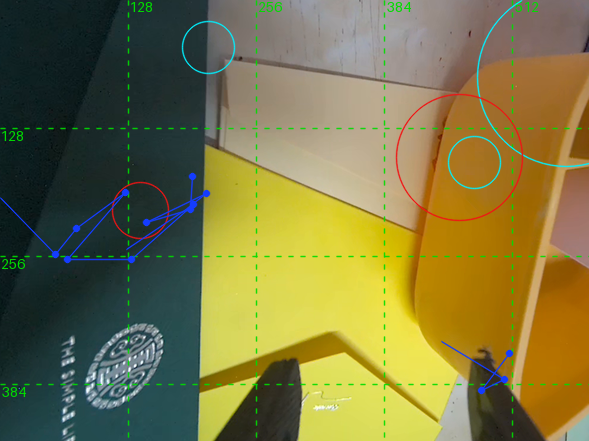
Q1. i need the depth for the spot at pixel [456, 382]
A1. 24.8 cm

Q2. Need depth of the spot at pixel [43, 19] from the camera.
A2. 10.3 cm

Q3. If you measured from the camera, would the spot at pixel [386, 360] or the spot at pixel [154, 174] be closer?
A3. the spot at pixel [154, 174]

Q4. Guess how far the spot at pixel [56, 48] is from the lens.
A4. 10.6 cm

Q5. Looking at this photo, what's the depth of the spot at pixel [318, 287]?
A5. 16.9 cm

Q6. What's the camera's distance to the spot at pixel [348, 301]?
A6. 17.9 cm

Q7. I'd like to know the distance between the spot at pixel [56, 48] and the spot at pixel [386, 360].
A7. 17.8 cm

